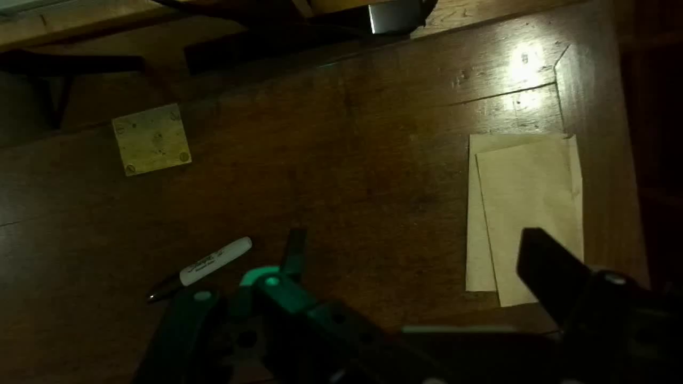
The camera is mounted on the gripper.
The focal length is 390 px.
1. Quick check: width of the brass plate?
3.0 inches
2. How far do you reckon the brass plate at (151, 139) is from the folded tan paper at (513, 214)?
15.2 inches
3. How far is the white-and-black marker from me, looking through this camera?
16.7 inches
